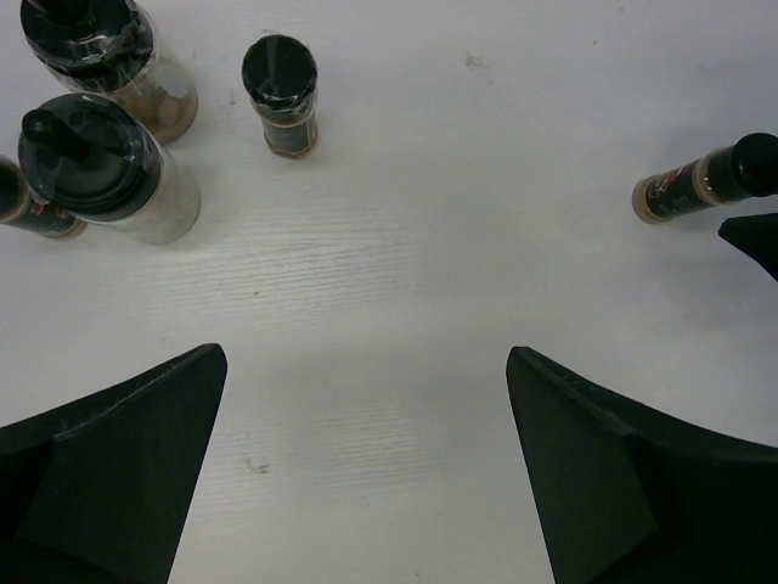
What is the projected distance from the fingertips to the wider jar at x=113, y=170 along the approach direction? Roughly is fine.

120 mm

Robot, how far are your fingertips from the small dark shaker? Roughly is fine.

173 mm

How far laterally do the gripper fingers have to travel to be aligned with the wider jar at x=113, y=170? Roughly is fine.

133 mm to the left

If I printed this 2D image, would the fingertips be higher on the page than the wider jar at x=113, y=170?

no

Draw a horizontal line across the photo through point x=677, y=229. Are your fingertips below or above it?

below

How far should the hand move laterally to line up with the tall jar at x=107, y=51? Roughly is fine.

138 mm to the left

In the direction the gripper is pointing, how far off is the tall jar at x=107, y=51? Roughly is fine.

169 mm

